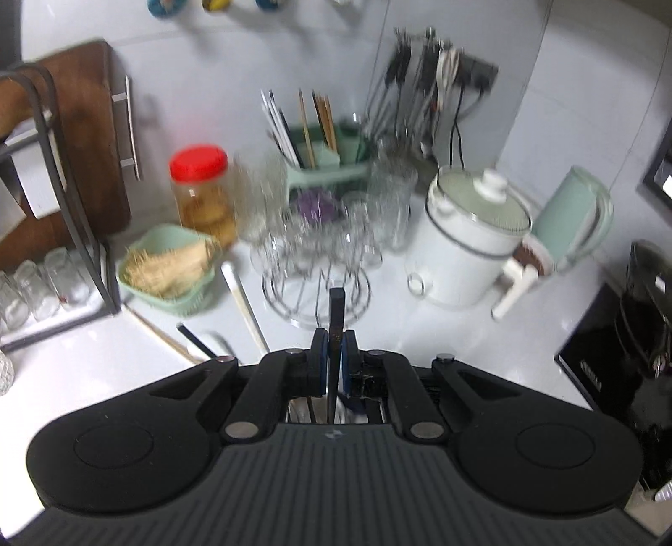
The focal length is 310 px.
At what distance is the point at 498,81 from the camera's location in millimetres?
701

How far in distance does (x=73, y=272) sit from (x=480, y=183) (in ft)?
2.10

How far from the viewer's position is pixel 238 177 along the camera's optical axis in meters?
0.47

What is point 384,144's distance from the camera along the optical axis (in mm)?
601

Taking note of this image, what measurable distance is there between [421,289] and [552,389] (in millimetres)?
306

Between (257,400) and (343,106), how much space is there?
0.60 metres

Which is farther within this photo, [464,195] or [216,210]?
[216,210]

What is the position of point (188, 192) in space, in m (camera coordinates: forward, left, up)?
(0.422, 0.216, 0.106)

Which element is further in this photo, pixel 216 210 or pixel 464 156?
pixel 464 156

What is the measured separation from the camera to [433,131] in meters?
0.58

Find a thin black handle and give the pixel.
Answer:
(336, 310)

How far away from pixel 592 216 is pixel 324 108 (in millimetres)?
613

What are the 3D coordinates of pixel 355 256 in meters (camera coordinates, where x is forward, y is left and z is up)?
(0.493, -0.031, 0.013)

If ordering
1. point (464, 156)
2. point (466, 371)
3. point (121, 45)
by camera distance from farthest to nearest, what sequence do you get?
point (464, 156) > point (121, 45) > point (466, 371)

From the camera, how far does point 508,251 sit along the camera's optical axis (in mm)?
415

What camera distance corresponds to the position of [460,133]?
0.78 meters

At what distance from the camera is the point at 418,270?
503 millimetres

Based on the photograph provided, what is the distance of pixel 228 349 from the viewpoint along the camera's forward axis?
1.305ft
